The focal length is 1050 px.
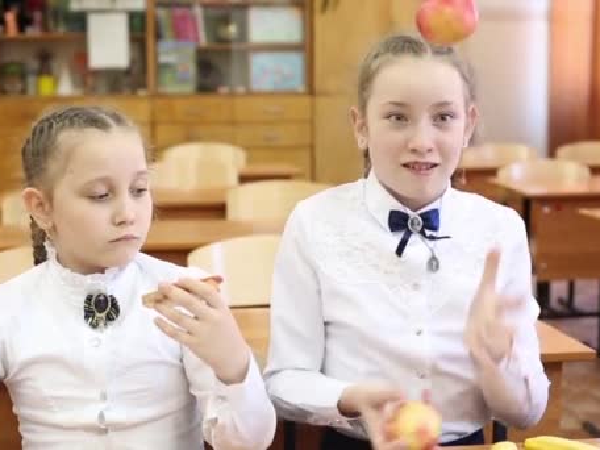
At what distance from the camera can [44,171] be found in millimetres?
1598

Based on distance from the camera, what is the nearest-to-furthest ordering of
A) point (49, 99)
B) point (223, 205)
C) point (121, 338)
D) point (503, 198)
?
1. point (121, 338)
2. point (223, 205)
3. point (503, 198)
4. point (49, 99)

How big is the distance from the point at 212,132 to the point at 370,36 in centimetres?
125

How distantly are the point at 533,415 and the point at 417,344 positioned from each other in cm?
21

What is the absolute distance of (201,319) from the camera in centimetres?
130

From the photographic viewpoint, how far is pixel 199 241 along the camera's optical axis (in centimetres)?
350

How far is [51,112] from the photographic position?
1.68 metres

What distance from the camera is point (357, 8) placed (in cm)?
698

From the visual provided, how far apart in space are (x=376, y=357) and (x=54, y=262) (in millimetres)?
537

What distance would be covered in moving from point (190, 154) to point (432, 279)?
176 inches

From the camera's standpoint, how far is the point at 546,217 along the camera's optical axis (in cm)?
483

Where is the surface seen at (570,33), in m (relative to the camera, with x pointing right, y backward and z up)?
(1.95, -7.59, 1.38)

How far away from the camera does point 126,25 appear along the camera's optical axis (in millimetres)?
7028

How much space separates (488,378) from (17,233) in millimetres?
2514

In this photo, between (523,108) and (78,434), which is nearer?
(78,434)

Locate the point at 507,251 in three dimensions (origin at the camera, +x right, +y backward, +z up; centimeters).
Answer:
(34, -173, -4)

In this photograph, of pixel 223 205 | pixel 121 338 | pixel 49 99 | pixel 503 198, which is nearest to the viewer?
pixel 121 338

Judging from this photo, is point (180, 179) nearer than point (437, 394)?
No

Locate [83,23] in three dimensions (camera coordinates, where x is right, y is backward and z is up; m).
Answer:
(-1.47, -7.06, 1.37)

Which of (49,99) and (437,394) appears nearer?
(437,394)

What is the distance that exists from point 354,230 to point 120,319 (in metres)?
0.42

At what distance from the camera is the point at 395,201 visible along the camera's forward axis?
1725mm

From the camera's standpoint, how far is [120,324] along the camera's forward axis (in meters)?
1.62
